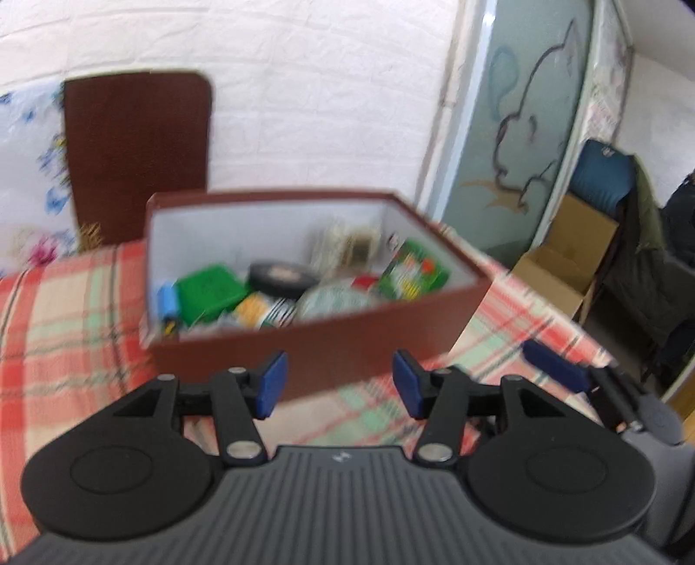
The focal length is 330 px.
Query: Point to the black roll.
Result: 282,276
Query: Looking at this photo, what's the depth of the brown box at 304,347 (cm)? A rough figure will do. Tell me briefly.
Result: Somewhere near 20 centimeters.
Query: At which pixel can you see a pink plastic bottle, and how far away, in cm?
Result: I can't see the pink plastic bottle here.
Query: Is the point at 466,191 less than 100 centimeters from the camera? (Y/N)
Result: Y
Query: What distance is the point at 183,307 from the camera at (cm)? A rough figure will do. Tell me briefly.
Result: It's 29 centimeters away.
